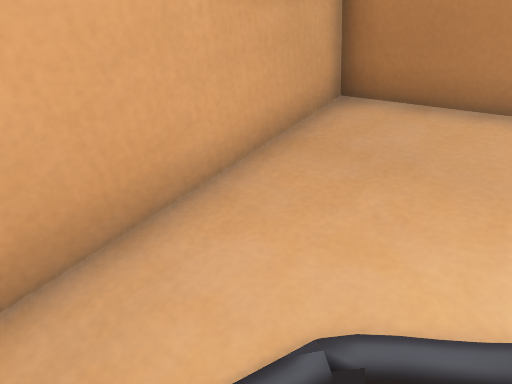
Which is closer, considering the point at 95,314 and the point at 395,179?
the point at 95,314

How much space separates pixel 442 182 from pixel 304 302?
0.154 m

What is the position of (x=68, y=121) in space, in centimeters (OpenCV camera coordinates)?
(-11.0, -4.1, 20.5)

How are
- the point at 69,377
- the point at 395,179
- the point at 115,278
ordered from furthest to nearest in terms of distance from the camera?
the point at 395,179
the point at 115,278
the point at 69,377

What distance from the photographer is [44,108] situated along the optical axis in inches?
7.63

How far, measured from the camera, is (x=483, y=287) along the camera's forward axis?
18.2cm

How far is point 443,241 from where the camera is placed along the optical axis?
21.3 centimetres

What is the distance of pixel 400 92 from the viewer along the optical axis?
1.324 ft

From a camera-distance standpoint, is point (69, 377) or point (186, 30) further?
point (186, 30)

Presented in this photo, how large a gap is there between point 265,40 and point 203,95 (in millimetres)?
87

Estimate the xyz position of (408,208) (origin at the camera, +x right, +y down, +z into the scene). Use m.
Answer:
(0.106, 0.011, 0.243)

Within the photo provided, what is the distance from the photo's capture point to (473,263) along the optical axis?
0.196 metres

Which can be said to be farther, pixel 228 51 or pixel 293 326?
pixel 228 51

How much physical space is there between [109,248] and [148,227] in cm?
3.0

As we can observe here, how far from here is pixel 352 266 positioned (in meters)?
0.204

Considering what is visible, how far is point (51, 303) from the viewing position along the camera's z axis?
8.14 inches

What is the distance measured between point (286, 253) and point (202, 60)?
159 millimetres

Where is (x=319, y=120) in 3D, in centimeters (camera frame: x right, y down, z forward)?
(7.1, -8.0, 39.2)

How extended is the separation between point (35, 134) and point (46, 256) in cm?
7.6

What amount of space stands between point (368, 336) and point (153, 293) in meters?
0.120

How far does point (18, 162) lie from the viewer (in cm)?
19.1

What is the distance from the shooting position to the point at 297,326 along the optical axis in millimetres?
175

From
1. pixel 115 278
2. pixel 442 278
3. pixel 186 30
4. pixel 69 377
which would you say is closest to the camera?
pixel 69 377
